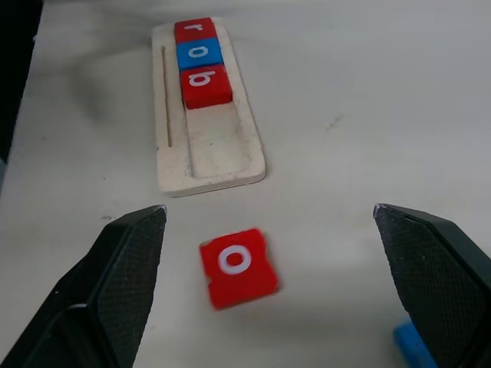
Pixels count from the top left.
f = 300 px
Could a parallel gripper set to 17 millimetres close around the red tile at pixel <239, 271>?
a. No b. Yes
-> a
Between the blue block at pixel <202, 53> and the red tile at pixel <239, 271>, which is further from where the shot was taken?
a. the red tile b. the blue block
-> b
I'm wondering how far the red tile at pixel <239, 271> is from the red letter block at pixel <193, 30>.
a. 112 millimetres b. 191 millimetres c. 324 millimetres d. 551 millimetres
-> b
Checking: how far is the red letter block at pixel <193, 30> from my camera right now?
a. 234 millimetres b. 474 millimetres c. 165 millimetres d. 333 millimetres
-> a
